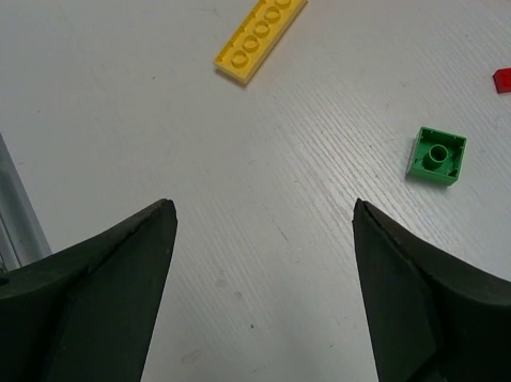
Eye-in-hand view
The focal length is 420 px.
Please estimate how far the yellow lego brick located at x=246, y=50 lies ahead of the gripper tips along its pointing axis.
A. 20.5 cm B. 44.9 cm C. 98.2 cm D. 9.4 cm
A. 20.5 cm
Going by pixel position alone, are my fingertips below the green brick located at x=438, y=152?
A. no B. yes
B. yes
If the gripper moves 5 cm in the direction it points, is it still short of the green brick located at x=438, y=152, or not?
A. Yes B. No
A. Yes
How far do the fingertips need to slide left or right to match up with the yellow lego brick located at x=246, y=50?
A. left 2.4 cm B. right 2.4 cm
A. left 2.4 cm
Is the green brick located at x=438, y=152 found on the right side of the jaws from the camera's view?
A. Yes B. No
A. Yes
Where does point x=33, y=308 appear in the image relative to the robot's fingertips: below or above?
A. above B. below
B. below
